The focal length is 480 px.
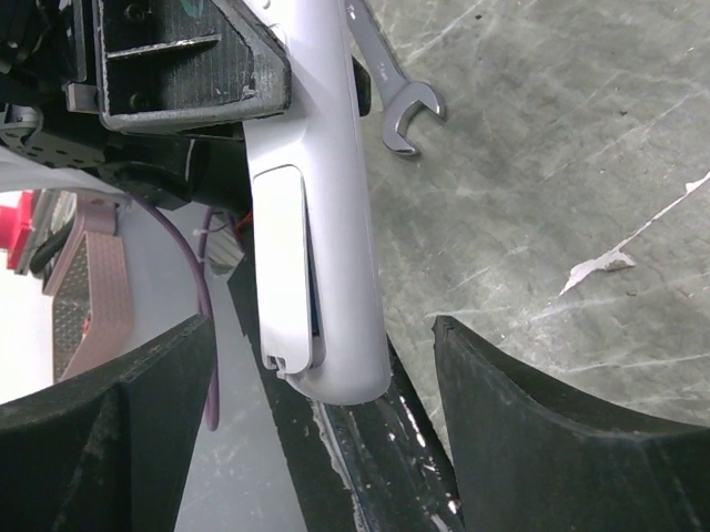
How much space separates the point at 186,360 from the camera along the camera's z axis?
0.117m

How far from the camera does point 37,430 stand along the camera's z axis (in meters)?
0.061

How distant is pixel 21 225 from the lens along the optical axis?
1176 millimetres

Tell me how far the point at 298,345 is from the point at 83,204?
706 millimetres

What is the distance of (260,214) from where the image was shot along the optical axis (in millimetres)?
149

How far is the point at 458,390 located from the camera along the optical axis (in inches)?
4.46

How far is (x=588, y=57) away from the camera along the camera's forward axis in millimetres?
244

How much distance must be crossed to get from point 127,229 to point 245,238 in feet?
1.152

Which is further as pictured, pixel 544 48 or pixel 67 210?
pixel 67 210

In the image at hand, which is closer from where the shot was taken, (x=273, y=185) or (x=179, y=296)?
(x=273, y=185)

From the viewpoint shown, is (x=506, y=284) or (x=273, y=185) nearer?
(x=273, y=185)

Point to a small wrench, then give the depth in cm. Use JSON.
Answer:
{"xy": [395, 93], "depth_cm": 33.3}

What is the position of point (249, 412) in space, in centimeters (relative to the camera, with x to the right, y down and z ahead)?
(-8.7, 12.0, 39.2)

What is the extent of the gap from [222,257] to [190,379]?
362mm

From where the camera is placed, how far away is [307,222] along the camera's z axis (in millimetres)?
139

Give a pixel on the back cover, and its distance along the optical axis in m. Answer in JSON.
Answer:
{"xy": [284, 261], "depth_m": 0.142}

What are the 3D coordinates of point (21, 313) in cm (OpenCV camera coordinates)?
(-141.4, 20.0, 198.1)

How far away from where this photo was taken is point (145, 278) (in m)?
0.612

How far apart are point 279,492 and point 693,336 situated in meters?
0.282
